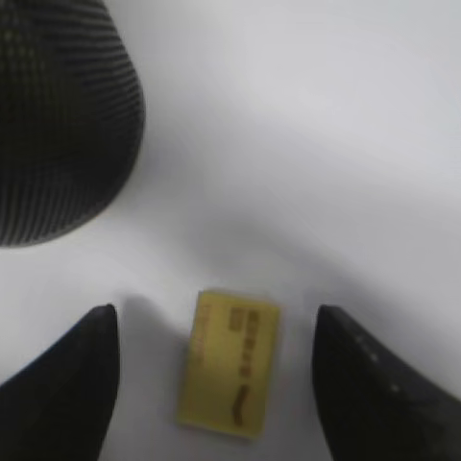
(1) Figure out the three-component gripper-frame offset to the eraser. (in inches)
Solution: right by 0.2, then down by 0.2, then back by 0.2
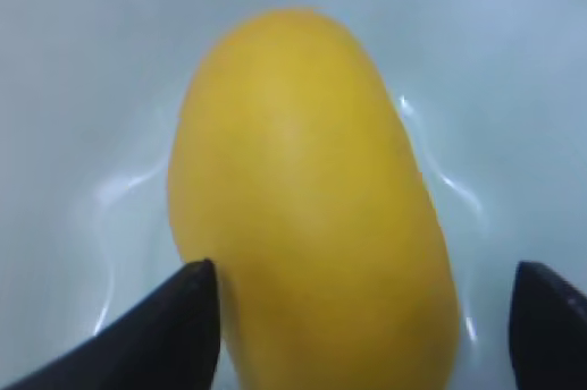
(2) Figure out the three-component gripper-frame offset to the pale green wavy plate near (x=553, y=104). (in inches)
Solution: right by 2.1, then up by 1.2, then forward by 1.9
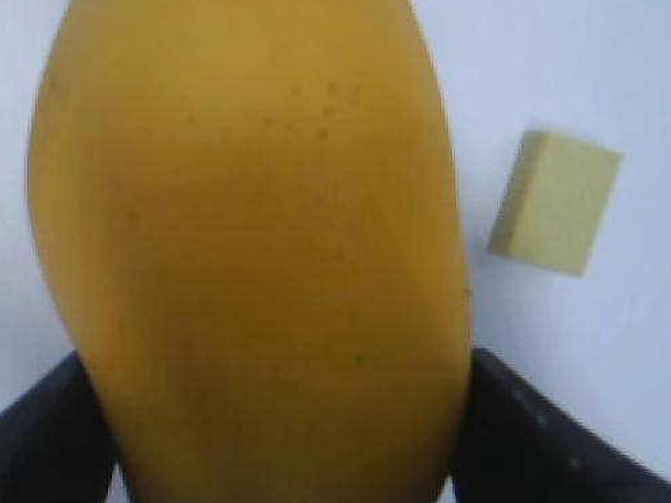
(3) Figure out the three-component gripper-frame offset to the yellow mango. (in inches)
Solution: left by 0.2, then up by 1.8, then back by 1.2
